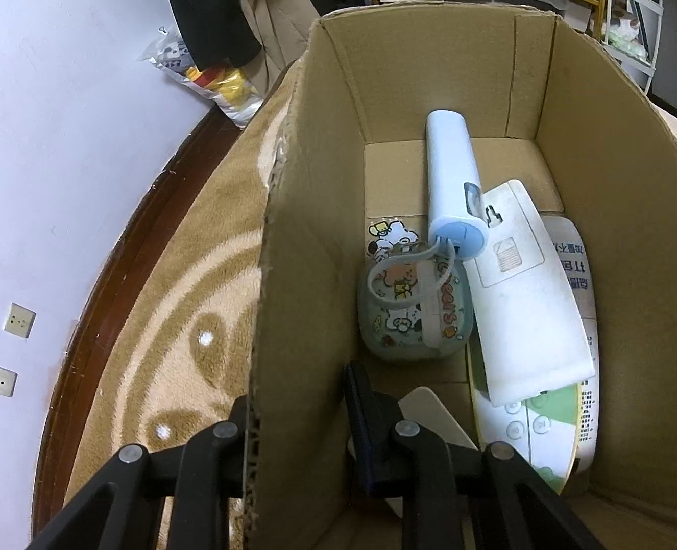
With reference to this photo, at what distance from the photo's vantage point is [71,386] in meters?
0.69

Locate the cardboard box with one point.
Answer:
(624,313)

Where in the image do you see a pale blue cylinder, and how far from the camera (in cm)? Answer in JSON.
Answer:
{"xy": [450, 180], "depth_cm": 13.9}

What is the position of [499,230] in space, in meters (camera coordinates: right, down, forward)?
(0.080, -0.022, 0.141)

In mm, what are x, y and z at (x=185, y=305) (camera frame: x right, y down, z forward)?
(-117, 23, 220)

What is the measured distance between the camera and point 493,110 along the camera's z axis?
0.17m

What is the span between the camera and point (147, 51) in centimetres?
61.5

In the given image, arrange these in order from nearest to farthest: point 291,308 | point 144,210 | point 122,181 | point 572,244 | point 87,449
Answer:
point 291,308
point 572,244
point 87,449
point 122,181
point 144,210

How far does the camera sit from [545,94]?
14.9 cm

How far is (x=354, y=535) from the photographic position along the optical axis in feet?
0.33

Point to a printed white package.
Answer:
(589,408)

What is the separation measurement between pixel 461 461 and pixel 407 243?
0.13m

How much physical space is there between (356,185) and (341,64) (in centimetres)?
7.5

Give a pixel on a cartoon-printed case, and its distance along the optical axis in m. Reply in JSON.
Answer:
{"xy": [414, 313], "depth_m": 0.139}

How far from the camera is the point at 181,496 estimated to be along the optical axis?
4.8 cm

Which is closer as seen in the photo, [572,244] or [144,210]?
[572,244]

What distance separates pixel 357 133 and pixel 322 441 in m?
0.18

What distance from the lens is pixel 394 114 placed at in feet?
0.63

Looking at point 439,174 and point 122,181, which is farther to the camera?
point 122,181

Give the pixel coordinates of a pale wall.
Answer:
[11, 159]

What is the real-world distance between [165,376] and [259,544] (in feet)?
0.59

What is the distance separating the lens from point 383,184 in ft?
0.66
